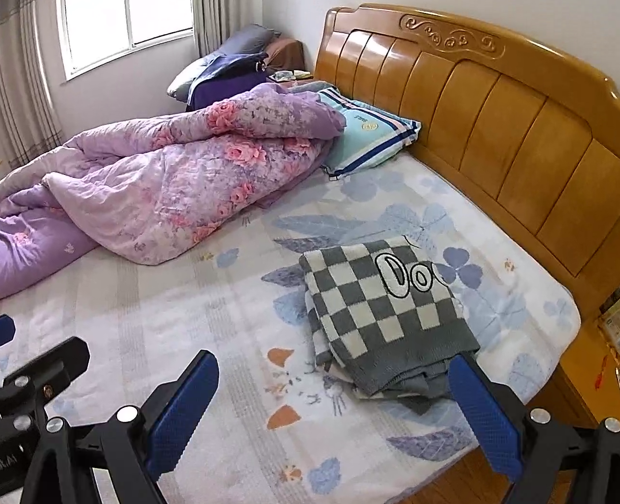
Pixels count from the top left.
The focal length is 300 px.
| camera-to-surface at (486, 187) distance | 84.9cm |
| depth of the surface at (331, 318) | 54.4cm |
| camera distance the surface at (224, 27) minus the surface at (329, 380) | 187.0cm |
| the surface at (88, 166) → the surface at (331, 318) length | 137.3cm |
